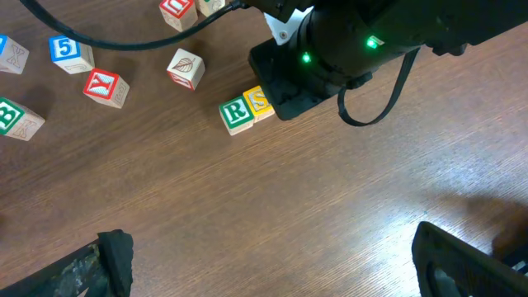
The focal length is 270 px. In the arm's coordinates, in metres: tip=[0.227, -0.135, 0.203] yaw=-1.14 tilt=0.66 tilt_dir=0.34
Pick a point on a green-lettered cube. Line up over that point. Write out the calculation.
Green-lettered cube: pixel (235, 110)
Spot straight below the gripper: (248, 216)
Gap right in the image: about -0.017 m
Gap up in the image: about 0.114 m
Image right, in the arm's axes = (cos(yaw), sin(yaw)) = (cos(-1.14), sin(-1.14)) = (0.418, -0.909)
Image up, in the arm's axes = (-sin(yaw), cos(yaw)) = (0.909, 0.418)
Move = gap right * image right + gap up * image up = -0.017 * (0.418, -0.909) + 0.114 * (0.909, 0.418) = (0.097, 0.063) m
Target = tip + move = (0.227, -0.135) + (0.097, 0.063) = (0.324, -0.072) m
Length of the move = sqrt(0.097^2 + 0.063^2) = 0.116 m
Already lined up (within 0.02 m)? 0.116 >= 0.02, so no
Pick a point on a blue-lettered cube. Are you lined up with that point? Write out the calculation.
Blue-lettered cube: pixel (70, 53)
Spot straight below the gripper: (248, 216)
Gap right in the image: about -0.199 m
Gap up in the image: about 0.172 m
Image right, in the arm's axes = (cos(yaw), sin(yaw)) = (cos(-1.14), sin(-1.14)) = (0.418, -0.909)
Image up, in the arm's axes = (-sin(yaw), cos(yaw)) = (0.909, 0.418)
Move = gap right * image right + gap up * image up = -0.199 * (0.418, -0.909) + 0.172 * (0.909, 0.418) = (0.073, 0.253) m
Target = tip + move = (0.227, -0.135) + (0.073, 0.253) = (0.300, 0.118) m
Length of the move = sqrt(0.073^2 + 0.253^2) = 0.263 m
Lined up (within 0.02 m)? 0.263 >= 0.02, so no
